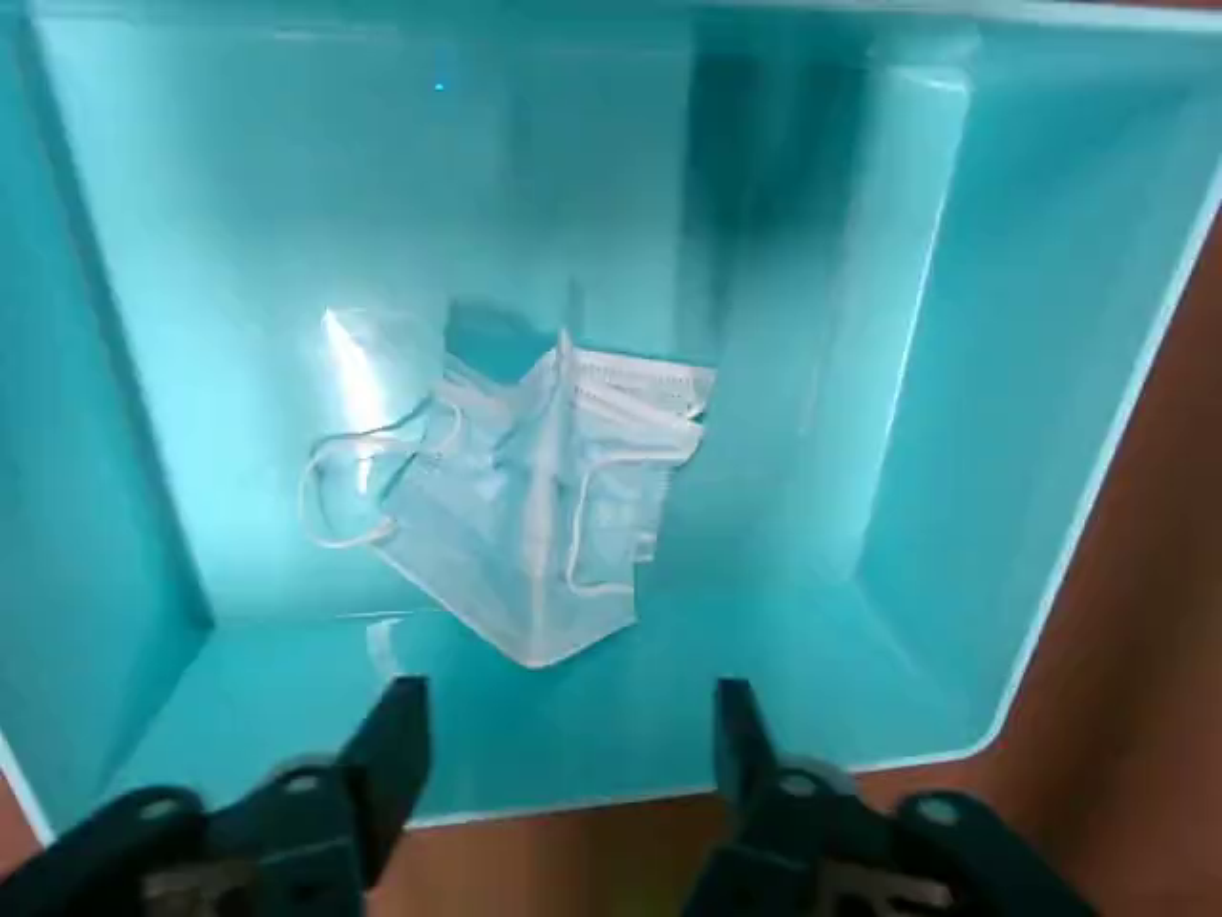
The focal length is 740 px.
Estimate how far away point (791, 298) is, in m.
0.287
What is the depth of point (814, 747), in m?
0.277
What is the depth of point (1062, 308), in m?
0.232
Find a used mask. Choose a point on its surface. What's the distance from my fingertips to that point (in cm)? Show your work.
Where the fingertips would meet: at (575, 709), depth ≈ 15.6 cm
Used mask: at (545, 486), depth ≈ 25.6 cm
Ahead = object depth - fingertip depth = 25.6 - 15.6 = 10.0 cm
Right of the fingertips ≈ -1.6 cm
Down from the fingertips ≈ -4.5 cm
Distance = √(ahead² + right² + down²) = √(10.0² + (-1.6)² + (-4.5)²) = 11.1 cm
